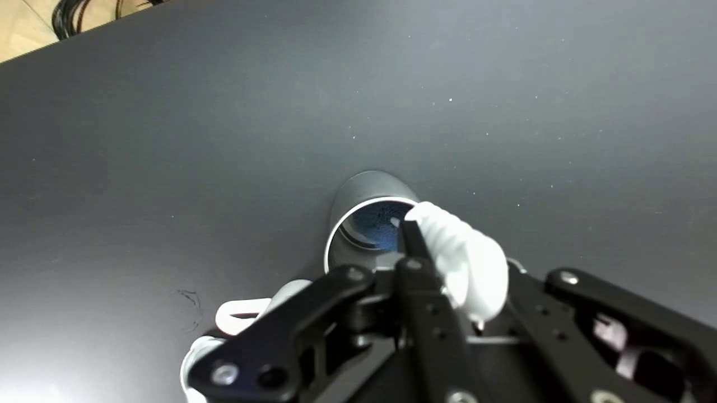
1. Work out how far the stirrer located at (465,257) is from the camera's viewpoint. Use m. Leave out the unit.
0.138
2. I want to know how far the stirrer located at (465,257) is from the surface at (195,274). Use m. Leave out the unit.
0.451
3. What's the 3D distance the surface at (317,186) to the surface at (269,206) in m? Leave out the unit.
0.064
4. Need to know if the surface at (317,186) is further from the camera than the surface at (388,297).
yep
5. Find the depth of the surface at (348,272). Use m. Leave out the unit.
0.120
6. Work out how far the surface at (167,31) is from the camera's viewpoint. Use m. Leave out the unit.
0.472
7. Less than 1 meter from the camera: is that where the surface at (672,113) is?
yep
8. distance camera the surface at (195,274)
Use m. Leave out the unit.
0.513
